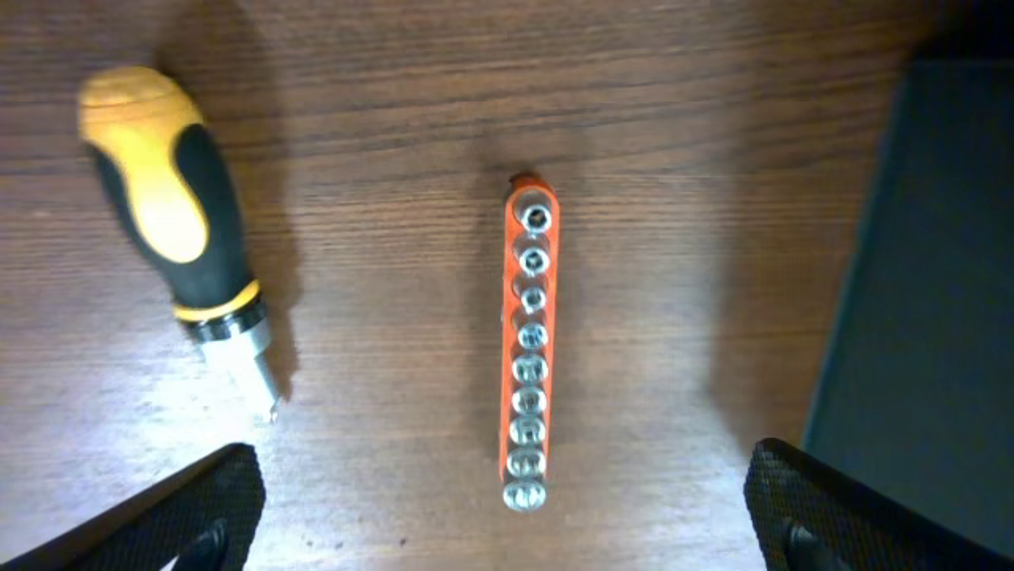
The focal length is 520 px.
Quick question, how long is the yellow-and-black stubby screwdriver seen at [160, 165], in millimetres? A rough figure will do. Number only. 113
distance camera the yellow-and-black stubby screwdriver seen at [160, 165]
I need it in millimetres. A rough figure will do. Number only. 125
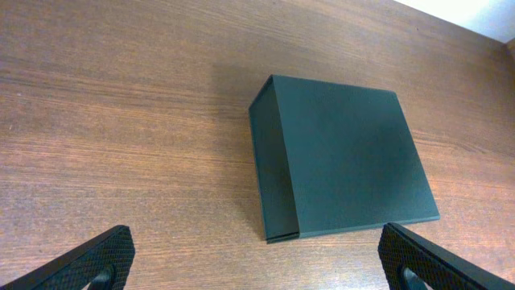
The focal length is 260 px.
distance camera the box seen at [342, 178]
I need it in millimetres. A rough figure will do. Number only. 283
